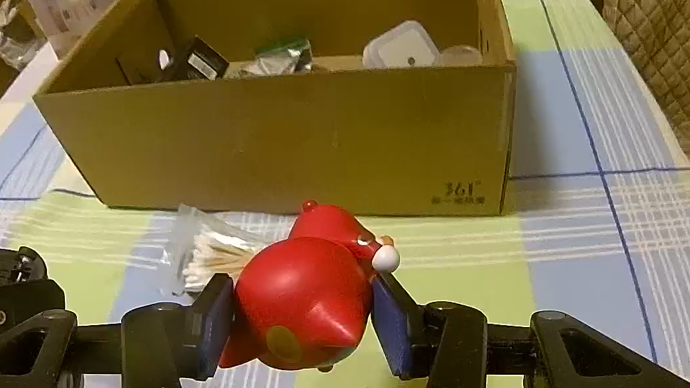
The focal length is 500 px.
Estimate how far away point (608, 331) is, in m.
0.251
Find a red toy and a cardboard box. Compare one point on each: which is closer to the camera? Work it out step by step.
Red toy: pixel (302, 294), depth ≈ 12.5 cm
Cardboard box: pixel (420, 140), depth ≈ 29.3 cm
Depths: 12.5 < 29.3
Closer to the camera: red toy
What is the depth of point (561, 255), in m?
0.299
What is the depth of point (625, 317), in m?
0.254
